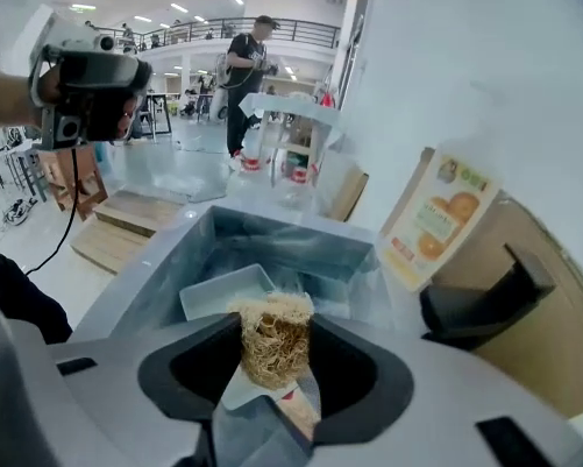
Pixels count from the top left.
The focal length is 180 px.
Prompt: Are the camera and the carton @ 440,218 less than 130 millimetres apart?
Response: No.

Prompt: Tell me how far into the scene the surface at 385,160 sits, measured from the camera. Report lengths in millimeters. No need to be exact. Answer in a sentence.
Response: The picture puts the surface at 385,160 at a depth of 670 millimetres.

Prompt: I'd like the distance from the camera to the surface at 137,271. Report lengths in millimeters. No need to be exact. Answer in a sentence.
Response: From where the picture was taken, the surface at 137,271 is about 180 millimetres away.

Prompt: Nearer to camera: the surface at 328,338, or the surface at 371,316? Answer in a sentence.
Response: From the camera's viewpoint, the closer of the surface at 328,338 and the surface at 371,316 is the surface at 328,338.

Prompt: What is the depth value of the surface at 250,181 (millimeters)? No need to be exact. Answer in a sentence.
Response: The surface at 250,181 appears at a camera distance of 853 millimetres.

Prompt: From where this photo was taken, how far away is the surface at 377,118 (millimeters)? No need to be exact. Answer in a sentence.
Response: The distance from the camera to the surface at 377,118 is 808 millimetres.

